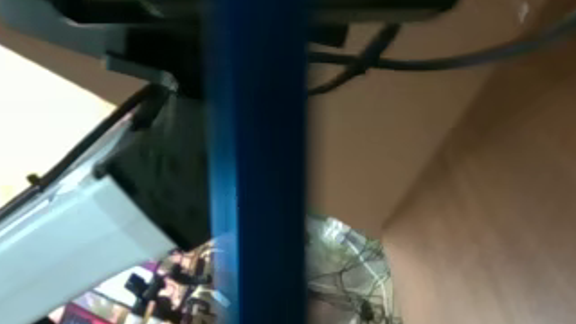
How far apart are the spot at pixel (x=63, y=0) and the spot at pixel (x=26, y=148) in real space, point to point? Estimated: 2648mm.
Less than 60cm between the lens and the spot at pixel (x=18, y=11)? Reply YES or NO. YES
